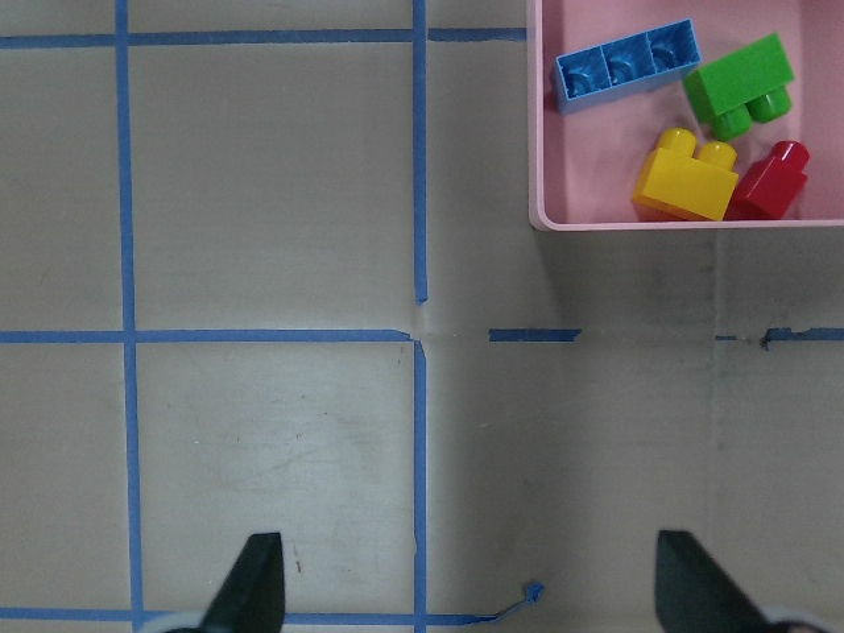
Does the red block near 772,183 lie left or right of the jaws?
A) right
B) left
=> A)
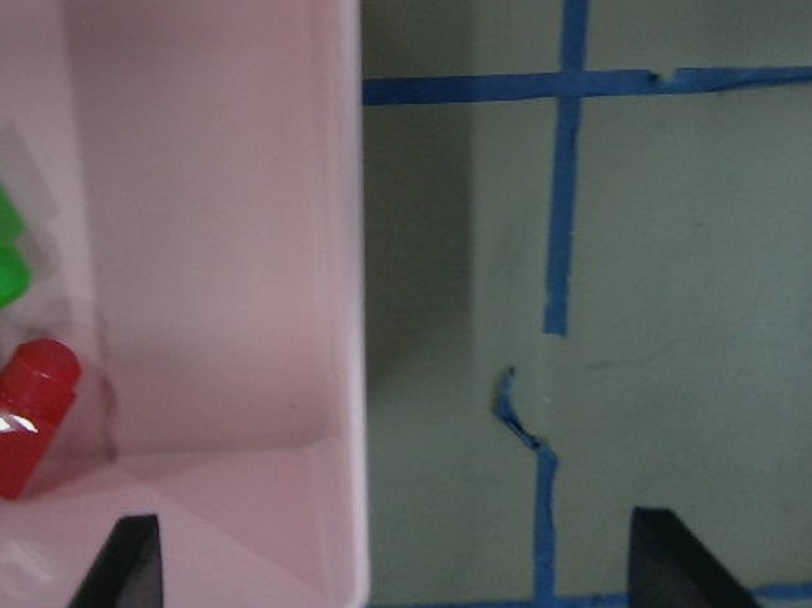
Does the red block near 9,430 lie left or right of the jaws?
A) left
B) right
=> A)
